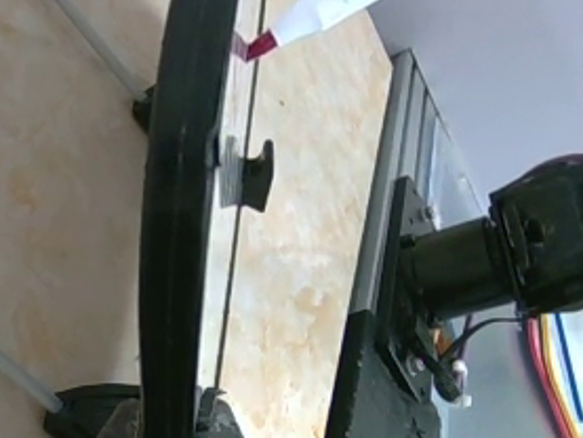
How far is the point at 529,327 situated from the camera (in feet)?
3.108

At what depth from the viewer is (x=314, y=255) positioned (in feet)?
1.560

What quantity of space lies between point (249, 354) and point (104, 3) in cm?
16.5

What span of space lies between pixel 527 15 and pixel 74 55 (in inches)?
22.79

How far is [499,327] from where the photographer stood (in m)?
0.847

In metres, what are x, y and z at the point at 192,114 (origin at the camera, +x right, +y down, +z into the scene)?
(-0.009, -0.009, 0.076)

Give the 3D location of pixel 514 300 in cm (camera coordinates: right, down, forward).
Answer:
(14.2, 5.4, 55.5)

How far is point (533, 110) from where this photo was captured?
0.854 meters

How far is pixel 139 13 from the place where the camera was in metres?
0.376

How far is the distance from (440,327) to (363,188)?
11.4 cm

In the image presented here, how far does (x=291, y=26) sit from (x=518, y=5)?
26.98 inches

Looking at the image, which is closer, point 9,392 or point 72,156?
point 9,392

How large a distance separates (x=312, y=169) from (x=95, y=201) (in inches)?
9.18

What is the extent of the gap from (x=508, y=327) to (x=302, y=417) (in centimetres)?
52.5

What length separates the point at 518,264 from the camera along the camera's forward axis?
0.533 m

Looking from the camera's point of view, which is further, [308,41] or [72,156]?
[308,41]

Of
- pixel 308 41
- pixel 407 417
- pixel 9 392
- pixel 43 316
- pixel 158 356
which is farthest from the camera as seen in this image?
pixel 308 41

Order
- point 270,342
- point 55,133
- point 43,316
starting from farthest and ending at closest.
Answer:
point 270,342 → point 55,133 → point 43,316

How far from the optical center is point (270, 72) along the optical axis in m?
0.502

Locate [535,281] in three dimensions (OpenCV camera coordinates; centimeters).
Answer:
(14.7, 3.9, 52.6)

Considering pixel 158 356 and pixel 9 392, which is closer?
pixel 158 356

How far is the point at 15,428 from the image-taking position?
0.228m

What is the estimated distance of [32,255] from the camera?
25.8 centimetres
